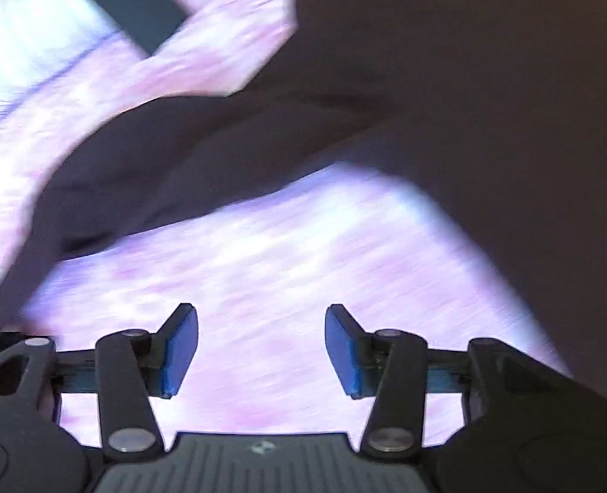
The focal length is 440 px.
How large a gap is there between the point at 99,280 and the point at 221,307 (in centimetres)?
14.1

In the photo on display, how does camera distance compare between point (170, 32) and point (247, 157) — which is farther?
point (170, 32)

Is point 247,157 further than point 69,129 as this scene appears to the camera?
No

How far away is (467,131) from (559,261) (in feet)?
0.373

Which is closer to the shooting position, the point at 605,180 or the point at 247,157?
the point at 605,180

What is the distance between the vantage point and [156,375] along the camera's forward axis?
0.099 meters

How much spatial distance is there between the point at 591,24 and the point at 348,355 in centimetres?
35.3

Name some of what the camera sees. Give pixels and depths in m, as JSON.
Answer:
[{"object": "pink rose-patterned bedspread", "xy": [271, 279], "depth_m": 0.323}]

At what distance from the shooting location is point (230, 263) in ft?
1.114

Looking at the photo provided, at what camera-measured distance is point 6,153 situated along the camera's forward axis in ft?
1.757

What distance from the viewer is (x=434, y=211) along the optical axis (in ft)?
0.958

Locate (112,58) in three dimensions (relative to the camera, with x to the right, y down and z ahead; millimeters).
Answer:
(-244, -241, 503)

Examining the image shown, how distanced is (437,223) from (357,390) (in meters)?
0.204

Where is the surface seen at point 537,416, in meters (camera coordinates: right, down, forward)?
(0.041, 0.030, 0.067)

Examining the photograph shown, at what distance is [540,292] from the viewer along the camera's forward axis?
24.7 cm

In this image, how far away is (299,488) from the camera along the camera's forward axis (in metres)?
0.055

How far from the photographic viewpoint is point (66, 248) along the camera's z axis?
371mm

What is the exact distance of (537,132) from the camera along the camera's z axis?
277 mm
